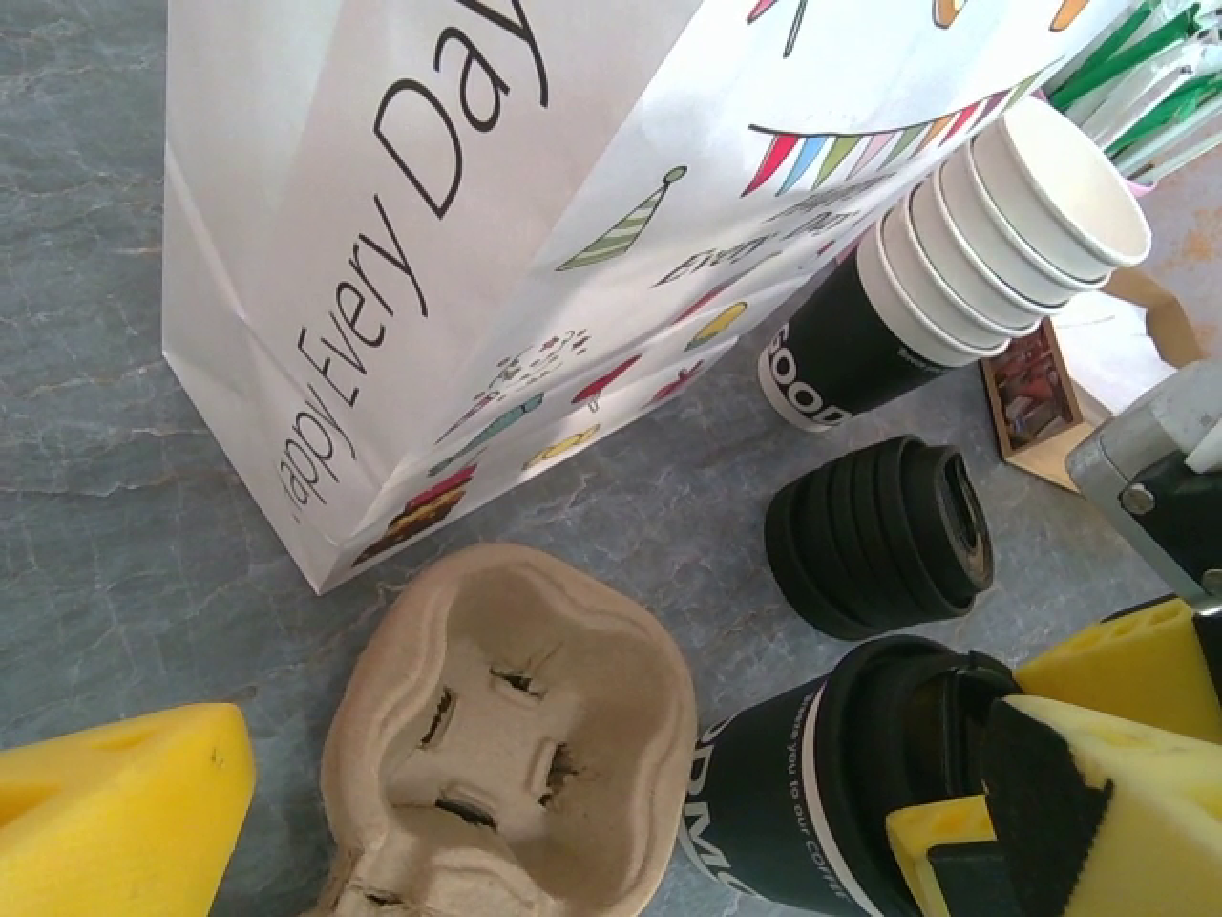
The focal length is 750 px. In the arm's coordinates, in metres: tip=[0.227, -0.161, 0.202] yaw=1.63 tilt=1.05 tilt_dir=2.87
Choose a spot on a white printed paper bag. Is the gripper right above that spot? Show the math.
White printed paper bag: pixel (447, 211)
Spot straight below the gripper: (369, 810)
Gap right in the picture ≈ -0.029 m (measured parallel to the ground, though from here the point appears right of the landing spot)
Gap up in the picture ≈ 0.079 m
Picture right, in the arm's axes = (cos(yaw), sin(yaw)) = (cos(1.63), sin(1.63)) = (-0.059, 0.998)
Picture up, in the arm's axes = (-sin(yaw), cos(yaw)) = (-0.998, -0.059)
Move = gap right * picture right + gap up * picture up = -0.029 * (-0.059, 0.998) + 0.079 * (-0.998, -0.059) = (-0.077, -0.034) m
Target = tip + move = (0.227, -0.161) + (-0.077, -0.034) = (0.150, -0.195) m
Distance to move = sqrt((-0.077)^2 + (-0.034)^2) = 0.084 m
Lined up (within 0.02 m)? 0.084 >= 0.02, so no
